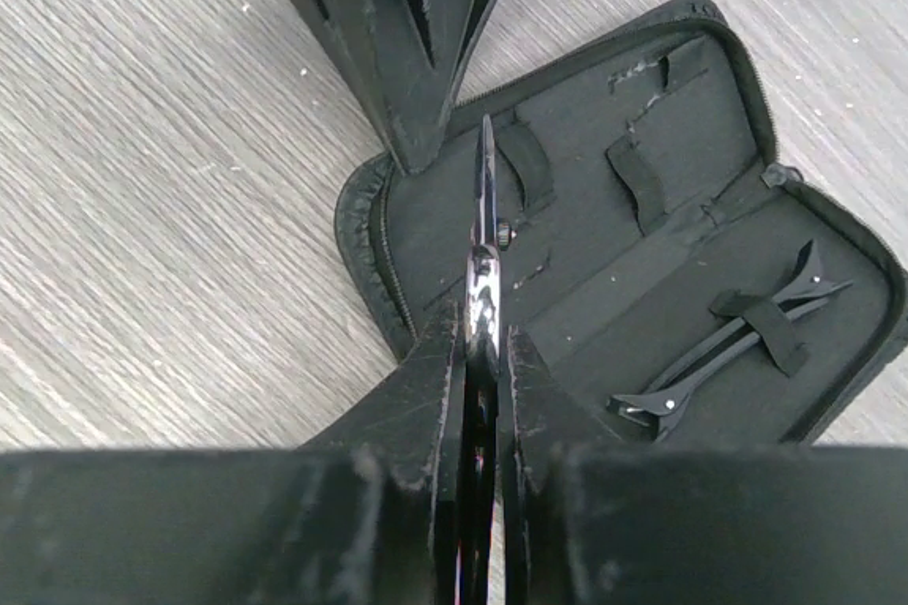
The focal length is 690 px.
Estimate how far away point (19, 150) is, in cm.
23.3
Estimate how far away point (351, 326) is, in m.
0.255
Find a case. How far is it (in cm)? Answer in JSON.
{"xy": [664, 218], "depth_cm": 30.6}
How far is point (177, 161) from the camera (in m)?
0.249
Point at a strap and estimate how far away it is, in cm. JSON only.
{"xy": [635, 174], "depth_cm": 30.6}
